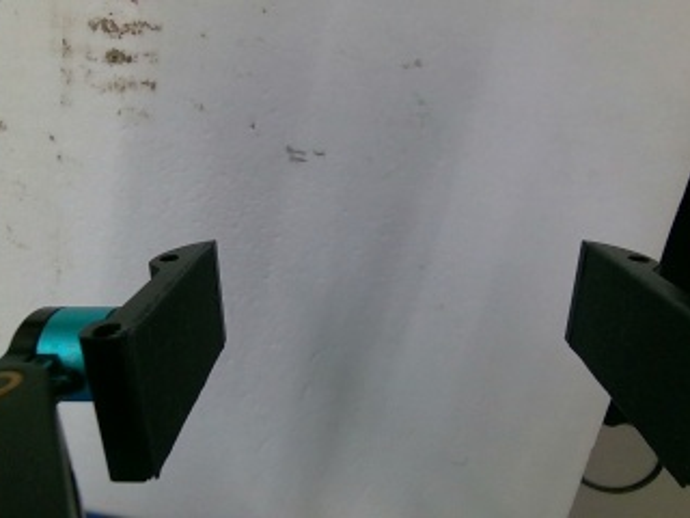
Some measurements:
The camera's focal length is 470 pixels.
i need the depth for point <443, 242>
20.1cm
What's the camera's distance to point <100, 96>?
19.4cm
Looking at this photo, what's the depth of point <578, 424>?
22.0cm
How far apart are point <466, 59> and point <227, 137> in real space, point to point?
10.2cm
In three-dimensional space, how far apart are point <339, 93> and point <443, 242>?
7.5cm
